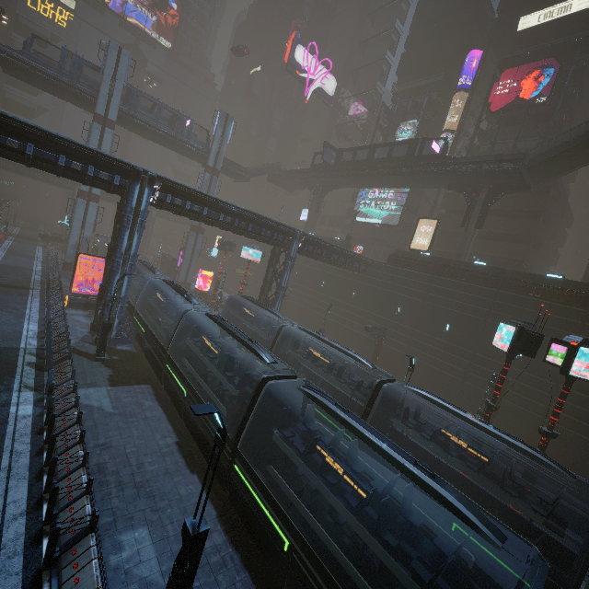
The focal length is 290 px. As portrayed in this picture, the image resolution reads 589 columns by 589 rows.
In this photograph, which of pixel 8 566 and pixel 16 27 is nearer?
pixel 8 566

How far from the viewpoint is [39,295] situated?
25.8m

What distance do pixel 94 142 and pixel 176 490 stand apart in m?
39.9

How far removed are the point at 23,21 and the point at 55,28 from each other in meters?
6.31

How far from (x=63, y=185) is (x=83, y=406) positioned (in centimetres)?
5836

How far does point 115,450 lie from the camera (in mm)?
11789

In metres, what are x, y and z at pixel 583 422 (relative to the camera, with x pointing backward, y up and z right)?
(-21.39, -9.32, 20.96)

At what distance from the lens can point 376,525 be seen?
7.07 m

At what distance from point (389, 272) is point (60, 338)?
30.9 m

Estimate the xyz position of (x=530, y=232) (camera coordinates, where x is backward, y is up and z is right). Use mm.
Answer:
(-34125, 7198, 27353)

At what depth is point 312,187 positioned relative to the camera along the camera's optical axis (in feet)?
172

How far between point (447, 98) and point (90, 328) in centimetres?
5841

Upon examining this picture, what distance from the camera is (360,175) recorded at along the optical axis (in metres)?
41.2

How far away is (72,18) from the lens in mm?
76875

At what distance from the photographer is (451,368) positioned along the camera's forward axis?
2827cm

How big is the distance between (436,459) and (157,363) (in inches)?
628

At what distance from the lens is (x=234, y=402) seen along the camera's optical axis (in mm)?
15109

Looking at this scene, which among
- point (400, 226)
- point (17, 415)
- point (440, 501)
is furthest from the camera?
point (400, 226)

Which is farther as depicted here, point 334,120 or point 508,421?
point 334,120

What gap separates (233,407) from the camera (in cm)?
1466

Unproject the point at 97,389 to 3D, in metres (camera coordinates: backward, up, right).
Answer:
(-15.27, -4.94, -10.24)

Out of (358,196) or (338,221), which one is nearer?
(358,196)

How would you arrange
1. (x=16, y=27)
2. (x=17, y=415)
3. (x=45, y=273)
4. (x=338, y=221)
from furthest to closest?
(x=16, y=27)
(x=338, y=221)
(x=45, y=273)
(x=17, y=415)
